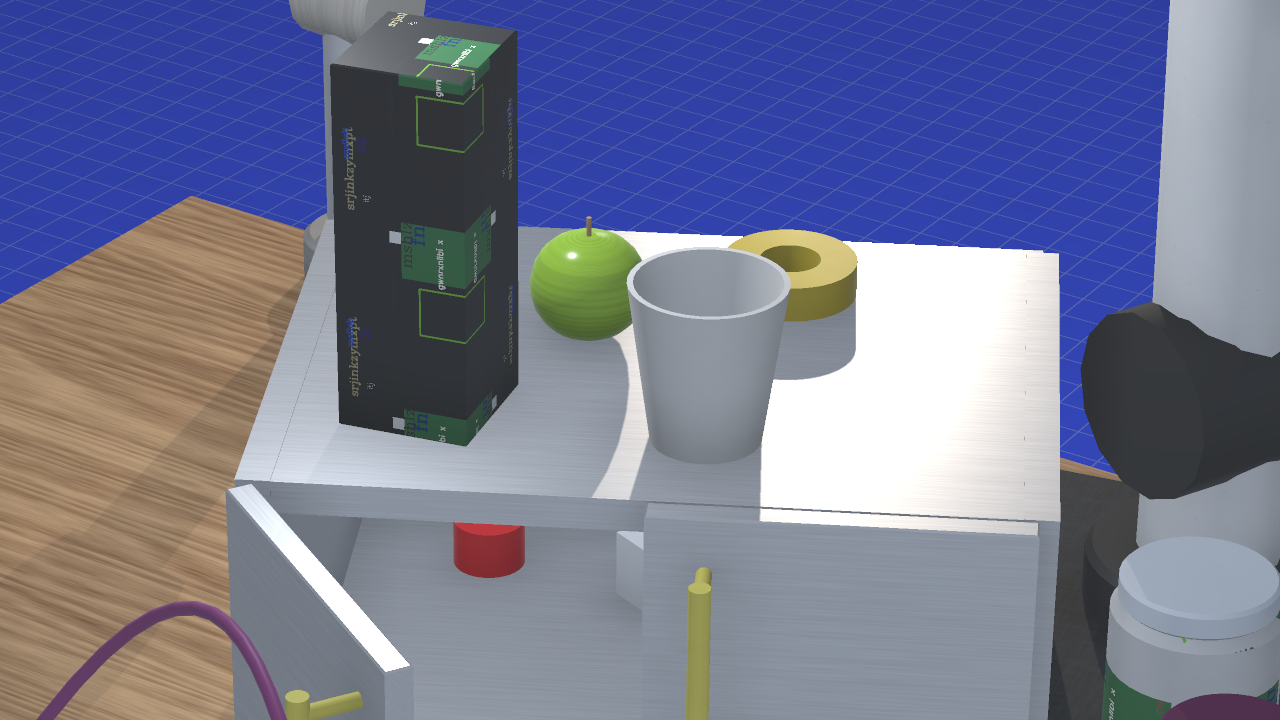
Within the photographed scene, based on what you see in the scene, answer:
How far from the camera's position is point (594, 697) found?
7.192 ft

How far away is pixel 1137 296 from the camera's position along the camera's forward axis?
460.4 cm

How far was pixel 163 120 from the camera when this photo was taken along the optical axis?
16.380 feet

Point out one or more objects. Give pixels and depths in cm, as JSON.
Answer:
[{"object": "cup", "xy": [707, 348], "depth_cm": 200.4}, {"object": "jar", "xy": [1191, 627], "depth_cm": 209.4}]

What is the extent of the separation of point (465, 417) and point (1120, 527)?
1.465 ft

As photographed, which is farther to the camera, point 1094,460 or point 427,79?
point 1094,460

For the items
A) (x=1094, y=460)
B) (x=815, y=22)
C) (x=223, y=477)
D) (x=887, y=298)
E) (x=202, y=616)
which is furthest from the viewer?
(x=815, y=22)

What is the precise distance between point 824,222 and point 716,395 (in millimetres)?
2753

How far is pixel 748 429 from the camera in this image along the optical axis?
204.1 cm

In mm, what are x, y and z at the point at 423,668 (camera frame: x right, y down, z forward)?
(-113, 162, 2216)

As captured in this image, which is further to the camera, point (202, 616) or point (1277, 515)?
point (1277, 515)

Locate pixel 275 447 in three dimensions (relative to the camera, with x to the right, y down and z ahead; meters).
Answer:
(-0.177, 0.042, 2.053)

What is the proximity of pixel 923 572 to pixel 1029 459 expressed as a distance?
0.301 feet

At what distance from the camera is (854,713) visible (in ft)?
6.685

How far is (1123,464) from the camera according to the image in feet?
7.405

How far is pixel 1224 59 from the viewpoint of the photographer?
2136 millimetres

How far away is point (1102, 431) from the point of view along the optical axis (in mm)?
2266

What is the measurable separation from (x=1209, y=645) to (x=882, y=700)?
0.180 m
